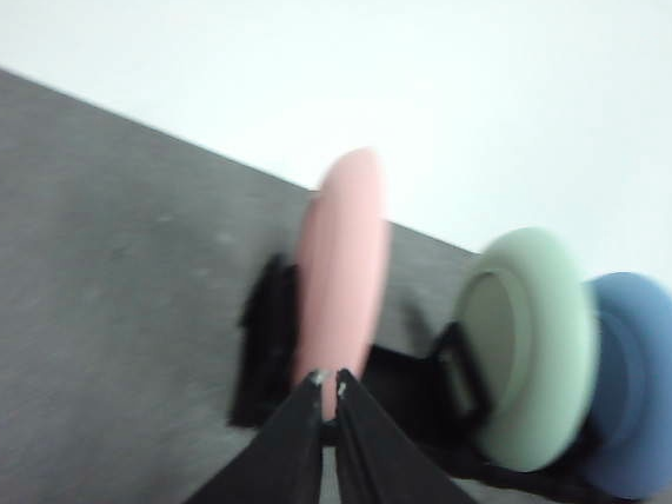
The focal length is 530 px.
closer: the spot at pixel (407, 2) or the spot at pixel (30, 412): the spot at pixel (30, 412)
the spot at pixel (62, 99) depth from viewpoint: 647 mm
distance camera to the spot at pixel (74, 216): 490 mm
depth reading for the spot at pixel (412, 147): 765 mm
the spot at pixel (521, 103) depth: 740 mm
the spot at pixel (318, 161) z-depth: 764 mm
